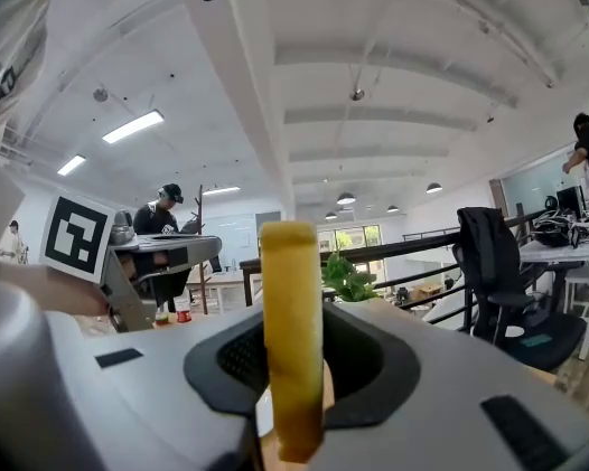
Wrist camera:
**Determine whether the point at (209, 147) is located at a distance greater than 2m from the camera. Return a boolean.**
true

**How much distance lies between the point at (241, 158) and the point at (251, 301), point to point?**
~4.44m

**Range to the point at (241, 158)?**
~4.37m

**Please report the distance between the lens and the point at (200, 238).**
~0.20m

